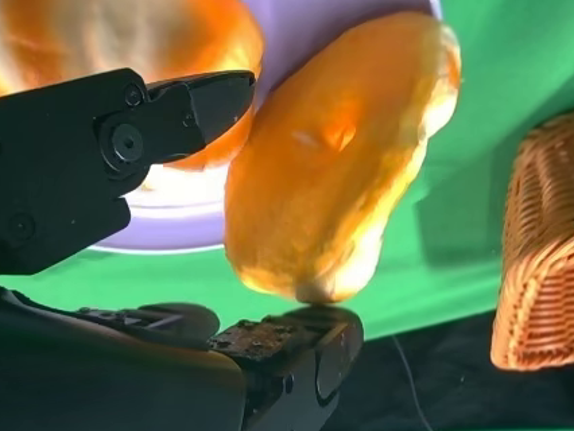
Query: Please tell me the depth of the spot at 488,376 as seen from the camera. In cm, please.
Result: around 75.4 centimetres
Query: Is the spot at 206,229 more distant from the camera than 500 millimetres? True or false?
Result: false
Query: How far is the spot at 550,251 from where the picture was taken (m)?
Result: around 0.222 metres
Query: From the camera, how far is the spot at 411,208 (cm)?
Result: around 31.3 centimetres
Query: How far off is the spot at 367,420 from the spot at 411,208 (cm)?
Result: around 55.3 centimetres
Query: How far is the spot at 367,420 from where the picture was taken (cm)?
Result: around 76.9 centimetres
